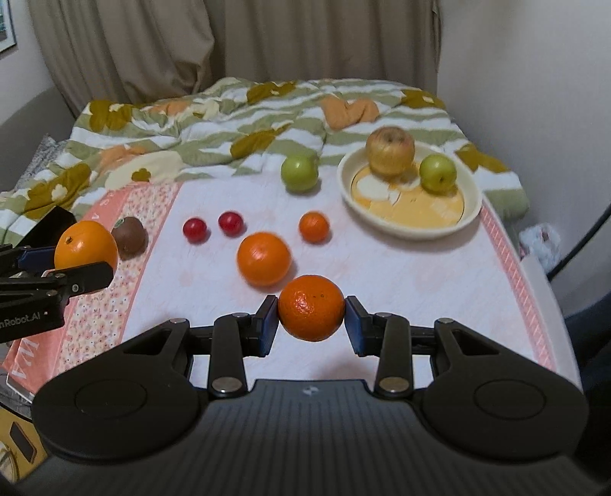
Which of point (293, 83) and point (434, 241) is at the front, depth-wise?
Point (434, 241)
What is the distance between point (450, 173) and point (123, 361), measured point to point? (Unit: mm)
392 mm
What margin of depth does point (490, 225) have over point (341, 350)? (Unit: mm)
78 mm
